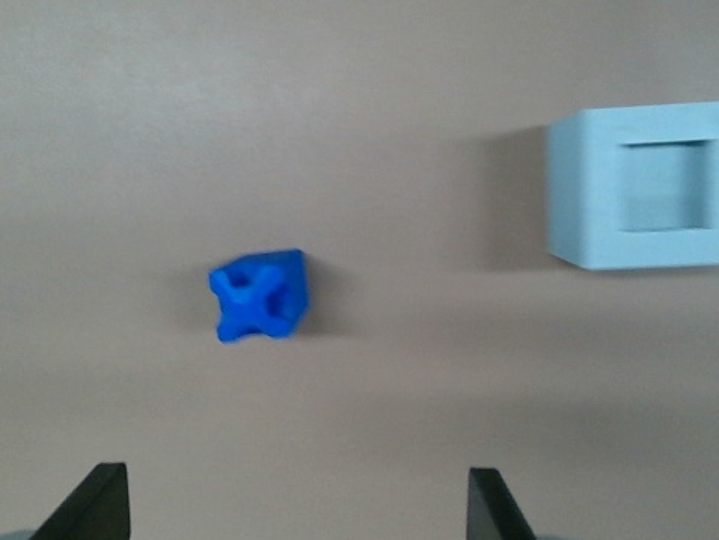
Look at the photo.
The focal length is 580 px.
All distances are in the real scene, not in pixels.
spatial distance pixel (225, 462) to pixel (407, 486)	14 cm
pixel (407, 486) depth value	44 cm
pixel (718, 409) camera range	42 cm
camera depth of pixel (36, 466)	45 cm
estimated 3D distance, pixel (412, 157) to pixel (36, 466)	38 cm
